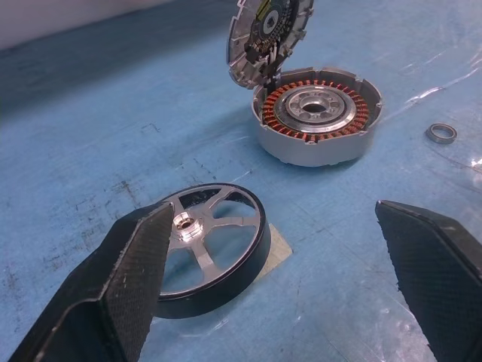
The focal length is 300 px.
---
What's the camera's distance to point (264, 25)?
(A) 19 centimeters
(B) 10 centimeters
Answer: A
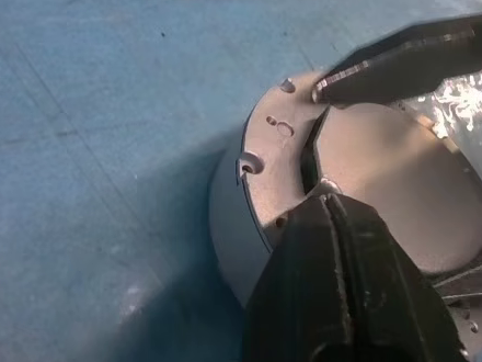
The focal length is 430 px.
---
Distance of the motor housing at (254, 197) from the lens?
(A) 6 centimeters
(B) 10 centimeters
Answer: B
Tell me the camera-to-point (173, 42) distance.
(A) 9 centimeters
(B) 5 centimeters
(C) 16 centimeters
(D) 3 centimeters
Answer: C
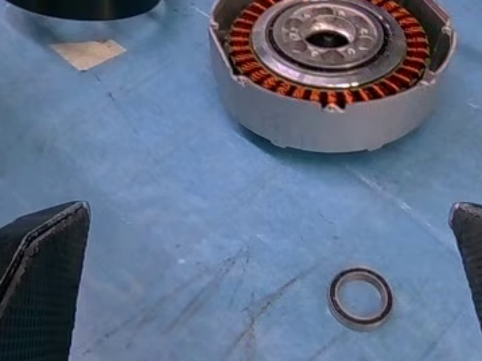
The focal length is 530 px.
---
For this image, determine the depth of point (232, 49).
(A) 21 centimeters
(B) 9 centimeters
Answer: A
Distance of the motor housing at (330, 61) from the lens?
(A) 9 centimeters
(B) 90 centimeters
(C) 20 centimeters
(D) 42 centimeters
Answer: C
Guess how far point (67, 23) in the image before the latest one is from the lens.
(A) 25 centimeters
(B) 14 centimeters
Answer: B
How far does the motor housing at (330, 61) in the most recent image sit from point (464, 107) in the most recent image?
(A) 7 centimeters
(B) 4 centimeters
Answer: A
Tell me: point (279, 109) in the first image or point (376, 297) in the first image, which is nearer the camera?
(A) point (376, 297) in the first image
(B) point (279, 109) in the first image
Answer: A
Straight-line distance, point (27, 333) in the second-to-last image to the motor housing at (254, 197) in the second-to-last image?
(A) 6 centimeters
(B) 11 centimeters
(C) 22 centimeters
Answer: A
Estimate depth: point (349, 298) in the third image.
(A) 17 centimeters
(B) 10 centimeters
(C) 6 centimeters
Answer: A
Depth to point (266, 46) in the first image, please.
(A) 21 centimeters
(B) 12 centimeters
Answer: A
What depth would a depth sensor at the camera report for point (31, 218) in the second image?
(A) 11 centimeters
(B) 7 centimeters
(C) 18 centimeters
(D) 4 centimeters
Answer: A
